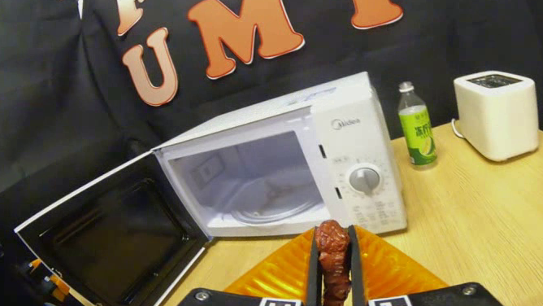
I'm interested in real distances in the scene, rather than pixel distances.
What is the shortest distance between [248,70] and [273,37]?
14.5cm

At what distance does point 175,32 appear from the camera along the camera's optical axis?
0.83m

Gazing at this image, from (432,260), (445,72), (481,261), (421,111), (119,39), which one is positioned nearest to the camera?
(481,261)

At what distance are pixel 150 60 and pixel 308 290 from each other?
42.34 inches

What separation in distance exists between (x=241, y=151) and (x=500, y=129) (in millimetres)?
590

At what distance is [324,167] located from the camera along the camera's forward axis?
358 mm

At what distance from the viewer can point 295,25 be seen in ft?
2.27

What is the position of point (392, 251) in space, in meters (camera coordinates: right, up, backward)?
(0.050, -0.053, -0.101)

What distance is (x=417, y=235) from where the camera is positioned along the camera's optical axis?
1.067ft

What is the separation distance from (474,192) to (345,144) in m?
0.27

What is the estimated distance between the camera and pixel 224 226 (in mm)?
519

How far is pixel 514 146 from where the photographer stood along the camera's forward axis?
1.037 feet

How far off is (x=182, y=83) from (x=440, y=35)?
2.970ft

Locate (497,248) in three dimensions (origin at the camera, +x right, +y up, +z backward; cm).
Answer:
(26.6, -15.8, -21.4)

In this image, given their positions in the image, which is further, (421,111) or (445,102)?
(445,102)

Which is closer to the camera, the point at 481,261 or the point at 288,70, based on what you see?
the point at 481,261

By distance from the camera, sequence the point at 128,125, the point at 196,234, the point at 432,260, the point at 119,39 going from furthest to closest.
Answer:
the point at 128,125
the point at 119,39
the point at 196,234
the point at 432,260

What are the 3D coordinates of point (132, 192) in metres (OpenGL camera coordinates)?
(-0.244, -0.085, -0.399)

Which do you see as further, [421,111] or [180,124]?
[180,124]

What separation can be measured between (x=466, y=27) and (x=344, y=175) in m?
0.68

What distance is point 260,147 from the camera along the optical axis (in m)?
0.67

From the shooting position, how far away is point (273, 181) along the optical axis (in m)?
0.64

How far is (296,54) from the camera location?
73.3 cm
